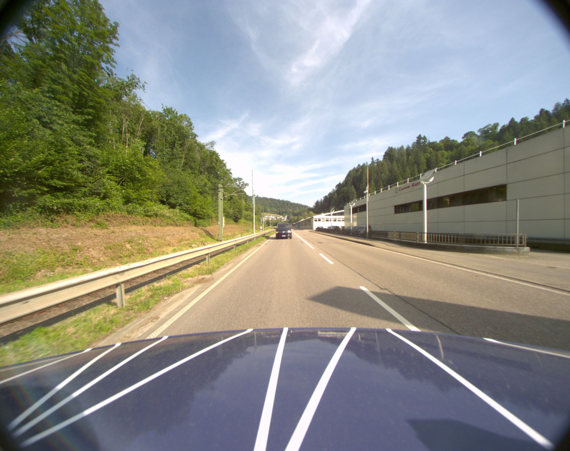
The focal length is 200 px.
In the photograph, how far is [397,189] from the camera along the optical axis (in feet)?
94.8

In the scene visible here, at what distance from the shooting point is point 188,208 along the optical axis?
30259mm

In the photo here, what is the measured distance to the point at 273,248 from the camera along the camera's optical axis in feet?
47.9

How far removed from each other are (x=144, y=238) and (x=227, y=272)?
13263 millimetres

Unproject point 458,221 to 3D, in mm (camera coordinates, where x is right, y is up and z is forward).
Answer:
(15721, 591, 18212)

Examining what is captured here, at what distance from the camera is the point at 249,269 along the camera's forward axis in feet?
25.7

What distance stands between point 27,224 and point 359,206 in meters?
45.4

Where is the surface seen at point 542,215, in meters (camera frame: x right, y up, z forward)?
(16.03, 0.75, 12.53)

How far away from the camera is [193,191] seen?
103 feet

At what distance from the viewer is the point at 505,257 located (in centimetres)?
901

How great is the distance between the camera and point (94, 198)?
17189 millimetres

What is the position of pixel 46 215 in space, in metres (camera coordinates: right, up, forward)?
(-14.47, 0.75, 12.10)

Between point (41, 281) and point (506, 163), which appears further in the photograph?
point (506, 163)

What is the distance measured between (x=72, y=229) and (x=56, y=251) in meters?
3.45

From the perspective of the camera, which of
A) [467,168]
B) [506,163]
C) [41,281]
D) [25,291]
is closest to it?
[25,291]

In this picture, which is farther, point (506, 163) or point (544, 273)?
point (506, 163)

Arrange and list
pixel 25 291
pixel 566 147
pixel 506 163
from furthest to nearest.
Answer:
pixel 506 163, pixel 566 147, pixel 25 291

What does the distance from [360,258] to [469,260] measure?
4.23m

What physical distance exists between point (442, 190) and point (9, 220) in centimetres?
3172

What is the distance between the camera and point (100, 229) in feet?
48.0

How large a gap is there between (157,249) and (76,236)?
4958mm

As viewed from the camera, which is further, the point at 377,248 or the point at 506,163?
the point at 506,163

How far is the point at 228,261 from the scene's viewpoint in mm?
8997
